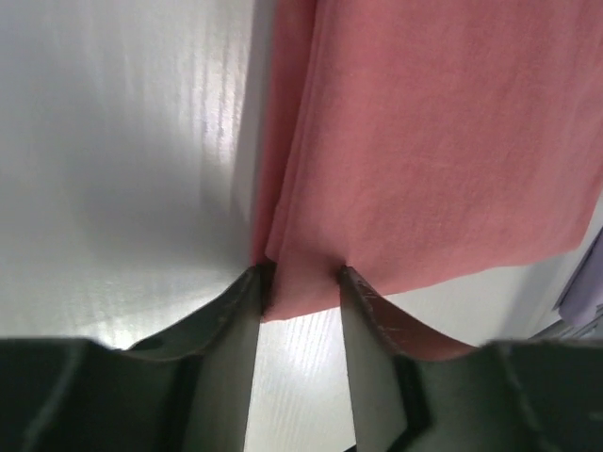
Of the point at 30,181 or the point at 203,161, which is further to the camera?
the point at 203,161

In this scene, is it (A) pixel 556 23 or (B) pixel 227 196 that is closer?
(B) pixel 227 196

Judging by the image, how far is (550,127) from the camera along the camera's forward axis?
0.726 feet

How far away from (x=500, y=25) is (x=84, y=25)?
167 mm

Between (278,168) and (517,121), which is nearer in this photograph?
(278,168)

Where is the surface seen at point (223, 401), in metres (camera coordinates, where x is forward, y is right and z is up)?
(0.076, -0.017, -0.037)

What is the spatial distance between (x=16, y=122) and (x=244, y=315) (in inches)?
2.89

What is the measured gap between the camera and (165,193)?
0.374 feet

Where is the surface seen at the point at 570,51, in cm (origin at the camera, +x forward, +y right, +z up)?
(20.0, 15.0, 9.8)

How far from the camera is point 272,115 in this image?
0.124 meters

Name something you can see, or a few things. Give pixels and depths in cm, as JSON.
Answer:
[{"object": "lavender t-shirt", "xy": [584, 292], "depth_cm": 43.3}, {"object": "table", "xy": [122, 141], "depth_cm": 10.0}, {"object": "salmon-red t-shirt", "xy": [424, 141], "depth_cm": 16.5}]

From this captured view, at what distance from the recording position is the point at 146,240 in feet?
0.387

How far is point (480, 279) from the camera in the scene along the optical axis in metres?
0.284

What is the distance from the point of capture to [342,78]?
0.125 m

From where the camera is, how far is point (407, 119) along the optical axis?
0.505 feet

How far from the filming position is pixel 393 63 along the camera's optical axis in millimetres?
137

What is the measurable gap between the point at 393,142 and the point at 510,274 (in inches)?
9.13

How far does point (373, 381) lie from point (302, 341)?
0.121 meters
